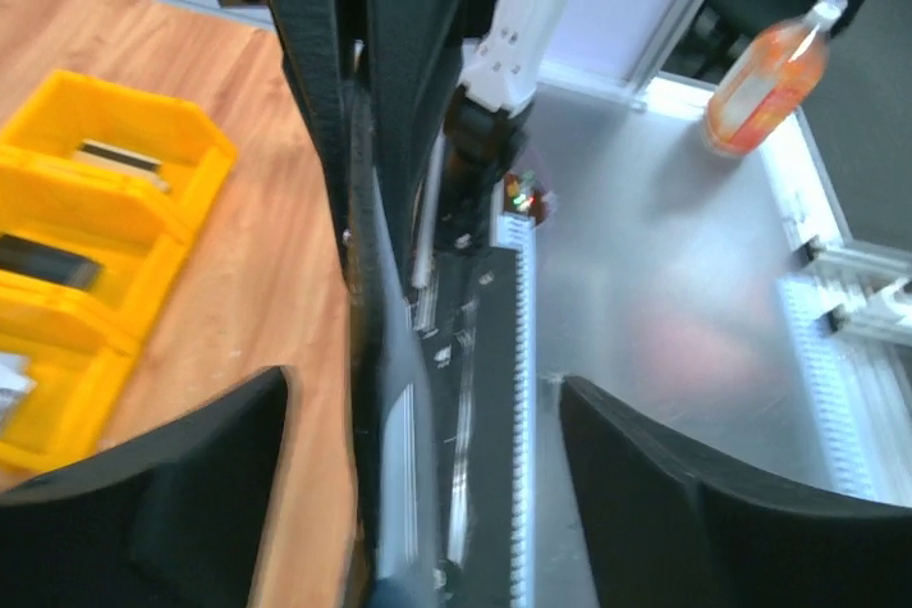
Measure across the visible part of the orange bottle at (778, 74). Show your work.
Actual size ≈ 9.7 cm
Edges: (748, 48), (805, 97)
Size in the image = √((805 - 748)² + (97 - 48)²) = 75 px
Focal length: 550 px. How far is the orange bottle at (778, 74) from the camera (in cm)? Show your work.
Distance = focal length · actual size / size in the image = 550 · 9.7 / 75 = 71.1 cm
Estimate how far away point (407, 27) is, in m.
0.110
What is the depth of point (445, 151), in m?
0.619
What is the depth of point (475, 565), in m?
0.457
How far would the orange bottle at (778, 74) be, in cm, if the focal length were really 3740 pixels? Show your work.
Distance = focal length · actual size / size in the image = 3740 · 9.7 / 75 = 483.7 cm
